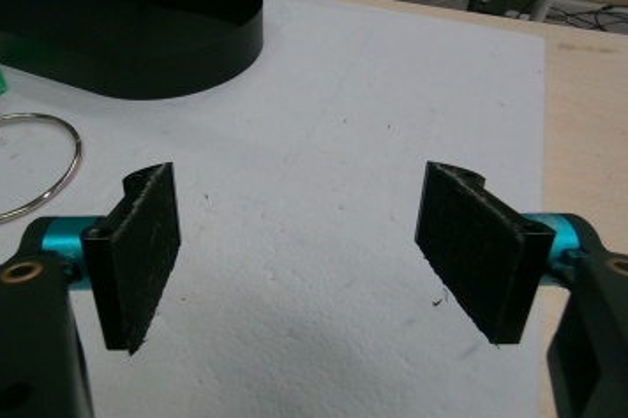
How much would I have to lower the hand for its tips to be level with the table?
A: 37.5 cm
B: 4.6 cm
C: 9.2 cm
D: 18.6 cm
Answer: B
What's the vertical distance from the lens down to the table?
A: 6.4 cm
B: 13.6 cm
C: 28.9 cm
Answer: B
